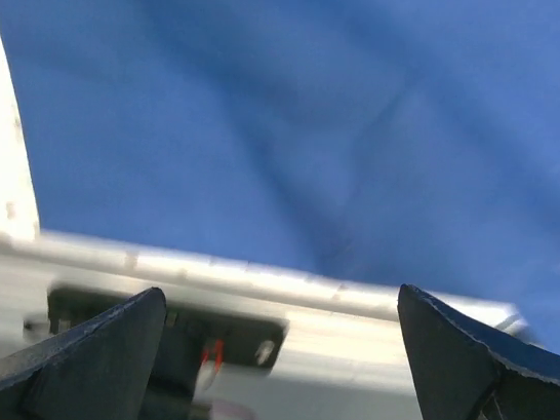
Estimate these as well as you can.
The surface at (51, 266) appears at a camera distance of 326 mm.
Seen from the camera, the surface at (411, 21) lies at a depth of 232 mm.
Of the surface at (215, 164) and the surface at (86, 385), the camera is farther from the surface at (215, 164).
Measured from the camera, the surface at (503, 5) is 227 mm away.
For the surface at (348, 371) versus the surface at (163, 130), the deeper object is the surface at (348, 371).
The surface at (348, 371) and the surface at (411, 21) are 320 mm apart.
